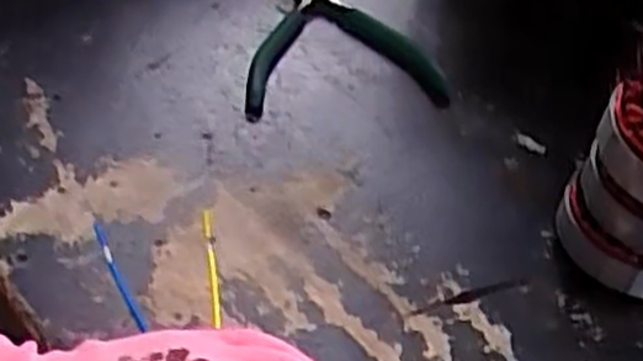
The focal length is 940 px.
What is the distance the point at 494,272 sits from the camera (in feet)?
1.692

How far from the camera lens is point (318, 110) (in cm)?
60.1

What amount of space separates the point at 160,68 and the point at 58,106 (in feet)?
0.231

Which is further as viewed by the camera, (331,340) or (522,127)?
(522,127)

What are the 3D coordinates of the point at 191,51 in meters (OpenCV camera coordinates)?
(-0.087, -0.086, 0.632)

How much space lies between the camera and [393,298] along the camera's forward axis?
49.5 cm

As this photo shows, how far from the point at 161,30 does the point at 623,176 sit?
341 millimetres

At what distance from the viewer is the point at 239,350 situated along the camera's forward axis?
379 mm

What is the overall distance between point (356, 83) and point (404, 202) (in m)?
0.114

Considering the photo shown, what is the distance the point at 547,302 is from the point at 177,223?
0.204 m

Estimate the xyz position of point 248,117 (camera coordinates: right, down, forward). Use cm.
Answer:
(-4.5, -3.9, 58.6)

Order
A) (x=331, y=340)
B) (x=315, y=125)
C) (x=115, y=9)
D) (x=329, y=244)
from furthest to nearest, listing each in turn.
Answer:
(x=115, y=9) > (x=315, y=125) > (x=329, y=244) > (x=331, y=340)

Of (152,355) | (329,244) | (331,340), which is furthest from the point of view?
(329,244)

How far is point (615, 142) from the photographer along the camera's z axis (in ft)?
1.468

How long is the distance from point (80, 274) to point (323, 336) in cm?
12.9

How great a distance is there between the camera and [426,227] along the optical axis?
530 millimetres

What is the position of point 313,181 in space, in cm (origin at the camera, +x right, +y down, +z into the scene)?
(-0.5, 0.1, 55.0)

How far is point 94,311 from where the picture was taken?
1.555ft

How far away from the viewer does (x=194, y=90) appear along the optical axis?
595mm

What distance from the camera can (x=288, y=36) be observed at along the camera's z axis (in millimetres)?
642

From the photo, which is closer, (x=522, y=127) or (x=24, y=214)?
(x=24, y=214)

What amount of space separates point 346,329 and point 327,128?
0.156m

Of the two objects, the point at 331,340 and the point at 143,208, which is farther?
the point at 143,208
